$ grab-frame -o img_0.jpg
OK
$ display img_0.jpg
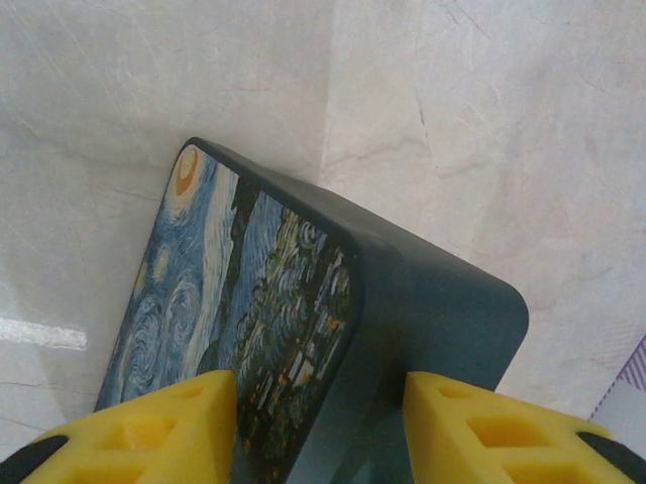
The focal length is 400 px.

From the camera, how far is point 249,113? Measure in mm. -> 177
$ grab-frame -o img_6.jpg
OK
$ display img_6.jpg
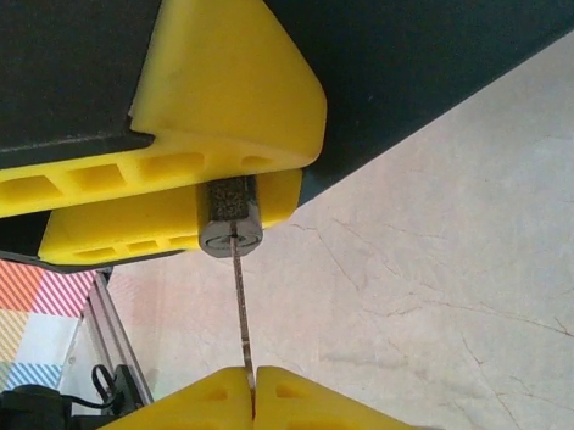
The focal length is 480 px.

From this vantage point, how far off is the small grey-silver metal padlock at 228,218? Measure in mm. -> 89
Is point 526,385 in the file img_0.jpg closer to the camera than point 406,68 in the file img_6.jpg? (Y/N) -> N
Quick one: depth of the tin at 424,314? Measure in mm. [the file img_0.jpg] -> 90
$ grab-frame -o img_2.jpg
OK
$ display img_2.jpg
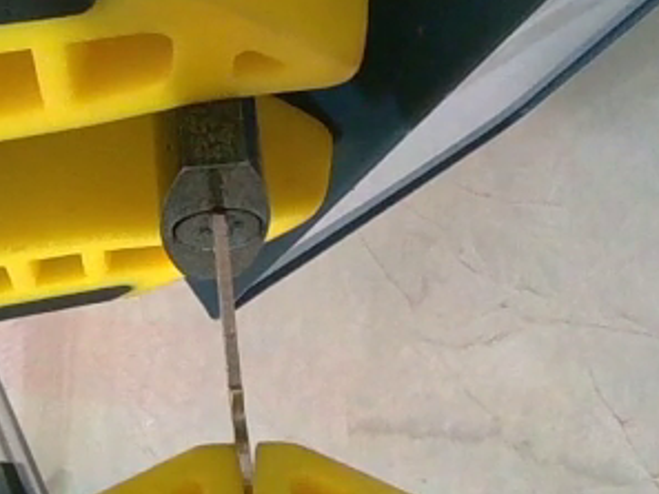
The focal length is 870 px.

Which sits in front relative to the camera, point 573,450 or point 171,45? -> point 171,45
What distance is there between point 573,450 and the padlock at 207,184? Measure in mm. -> 177
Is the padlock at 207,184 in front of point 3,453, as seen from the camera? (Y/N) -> Y
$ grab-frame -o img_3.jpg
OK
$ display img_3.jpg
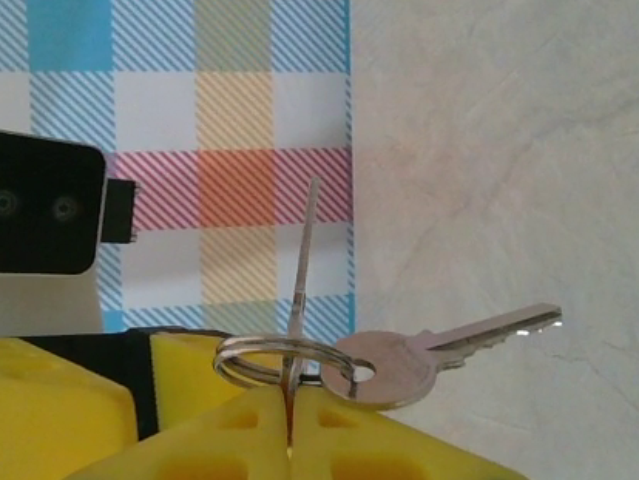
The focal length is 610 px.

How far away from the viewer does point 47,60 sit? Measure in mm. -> 610
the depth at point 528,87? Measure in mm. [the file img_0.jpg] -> 258
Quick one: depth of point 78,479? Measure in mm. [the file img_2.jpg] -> 470
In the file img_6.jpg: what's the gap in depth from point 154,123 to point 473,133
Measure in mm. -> 191
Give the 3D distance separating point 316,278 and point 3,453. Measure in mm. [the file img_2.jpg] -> 327
